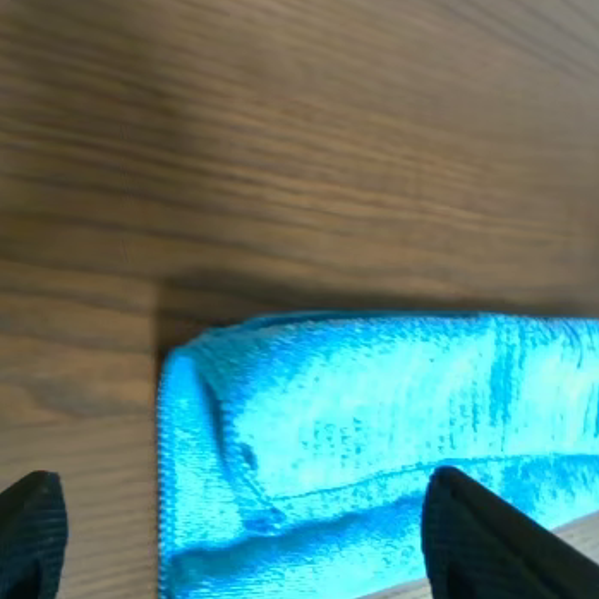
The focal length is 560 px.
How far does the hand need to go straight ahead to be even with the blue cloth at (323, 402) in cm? 9.1 centimeters.
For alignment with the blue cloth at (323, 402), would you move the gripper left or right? Right.
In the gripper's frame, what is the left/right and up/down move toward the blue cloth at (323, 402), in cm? 3.2 centimeters to the right, then 4.8 centimeters down.
